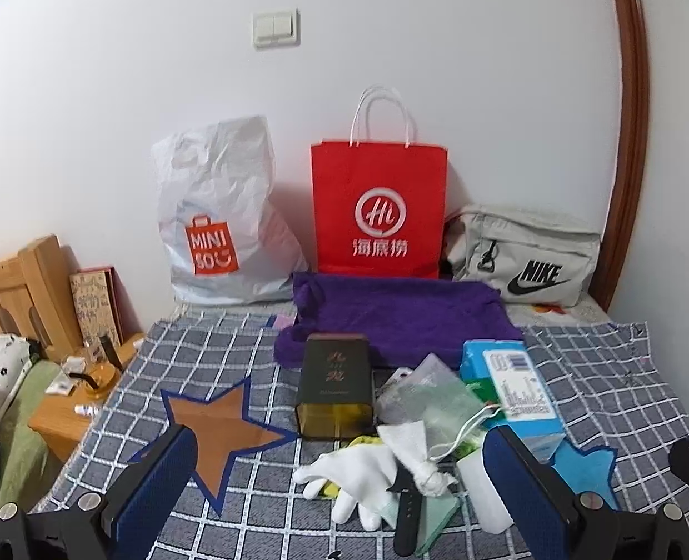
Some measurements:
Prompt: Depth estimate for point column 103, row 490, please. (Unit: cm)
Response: 24.9

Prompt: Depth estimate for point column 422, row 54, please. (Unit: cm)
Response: 55.5

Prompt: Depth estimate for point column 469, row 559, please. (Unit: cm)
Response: 21.5

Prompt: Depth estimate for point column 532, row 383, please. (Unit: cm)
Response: 34.3

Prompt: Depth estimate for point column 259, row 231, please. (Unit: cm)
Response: 51.5

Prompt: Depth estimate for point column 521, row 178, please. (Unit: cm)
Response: 65.6

